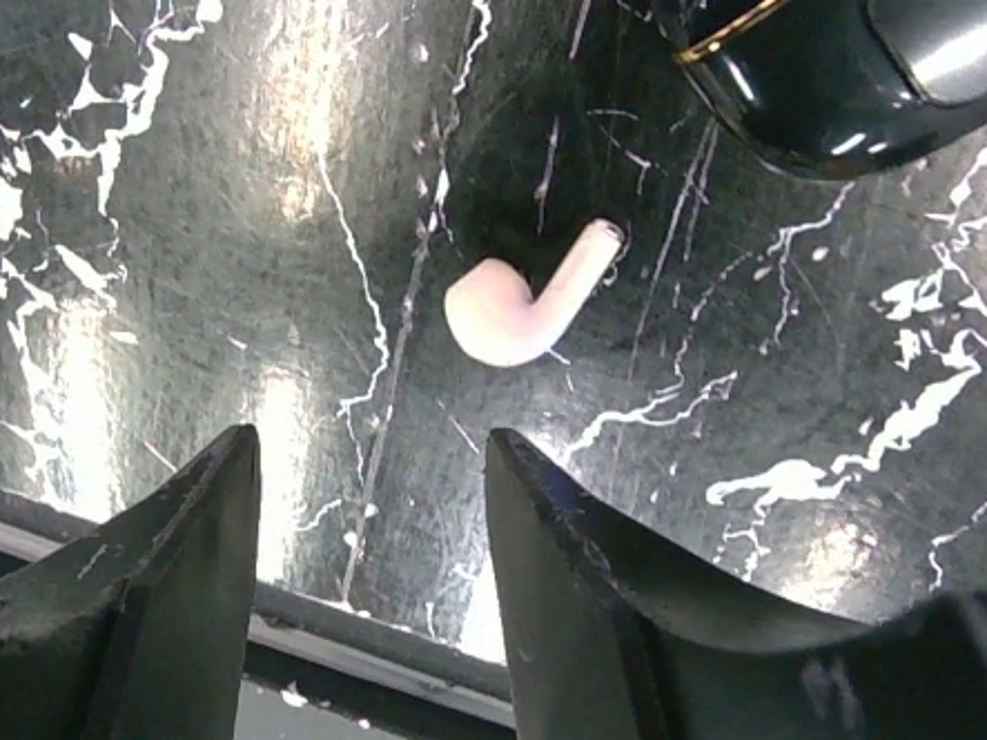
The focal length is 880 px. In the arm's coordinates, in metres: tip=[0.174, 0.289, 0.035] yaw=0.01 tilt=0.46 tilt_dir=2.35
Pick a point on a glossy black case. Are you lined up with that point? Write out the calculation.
Glossy black case: pixel (780, 12)
Going straight down, the gripper lands at: (409, 366)
Gap right in the picture ~ 0.050 m
Gap up in the picture ~ 0.074 m
Picture right, in the arm's axes = (cos(yaw), sin(yaw)) = (cos(0.01), sin(0.01)) = (1.000, 0.010)
Picture up, in the arm's axes = (-sin(yaw), cos(yaw)) = (-0.010, 1.000)
Move = gap right * picture right + gap up * picture up = 0.050 * (1.000, 0.010) + 0.074 * (-0.010, 1.000) = (0.049, 0.074) m
Target = tip + move = (0.174, 0.289) + (0.049, 0.074) = (0.223, 0.363) m
Length of the move = sqrt(0.049**2 + 0.074**2) = 0.089 m
Lined up (within 0.02 m)? 0.089 >= 0.02, so no
